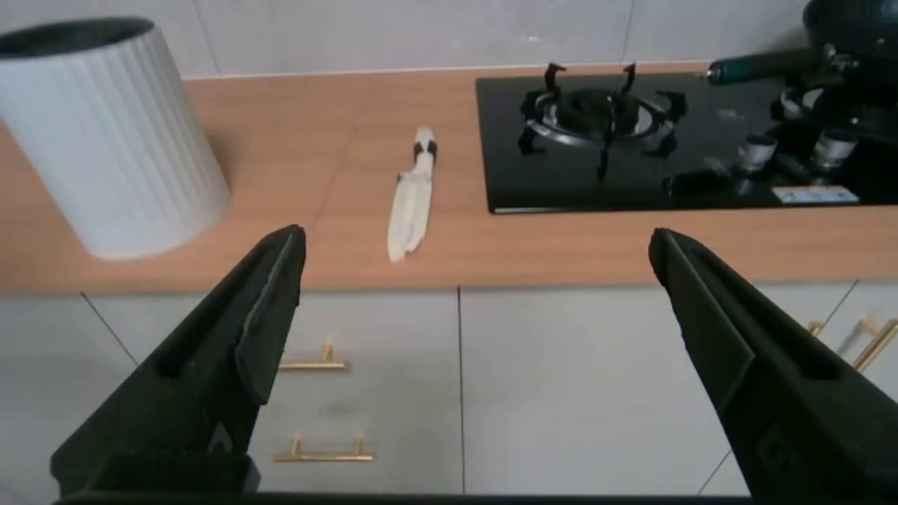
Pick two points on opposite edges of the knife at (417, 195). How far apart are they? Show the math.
Actual size ≈ 4.1 cm
Opposite edges: (396, 192), (431, 198)
Size in the image = √((431 − 396)² + (198 − 192)²) = 36 px
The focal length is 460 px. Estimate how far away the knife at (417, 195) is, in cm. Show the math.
Distance from the camera = focal length × actual size / size in the image = 460 × 4.1 / 36 = 52.4 cm
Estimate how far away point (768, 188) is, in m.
0.539
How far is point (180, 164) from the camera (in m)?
0.463
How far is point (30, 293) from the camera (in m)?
0.489
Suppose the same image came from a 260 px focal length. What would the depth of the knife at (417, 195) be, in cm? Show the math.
Distance from the camera = focal length × actual size / size in the image = 260 × 4.1 / 36 = 29.6 cm
